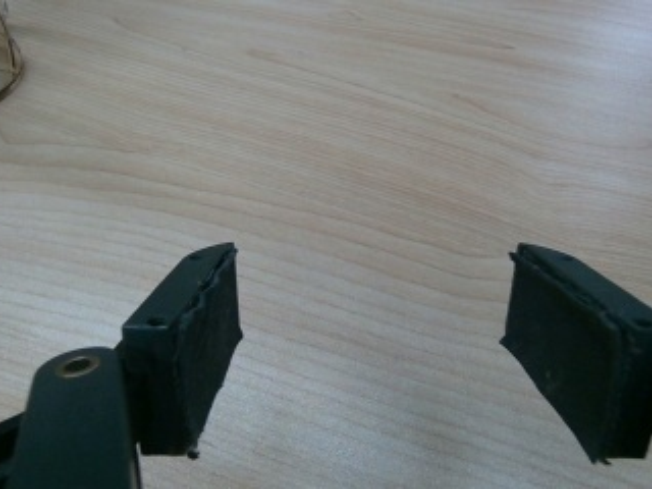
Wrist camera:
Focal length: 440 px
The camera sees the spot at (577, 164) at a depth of 198mm.
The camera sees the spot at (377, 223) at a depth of 178mm.
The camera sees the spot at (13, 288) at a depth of 160mm.
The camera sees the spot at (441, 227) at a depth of 177mm.
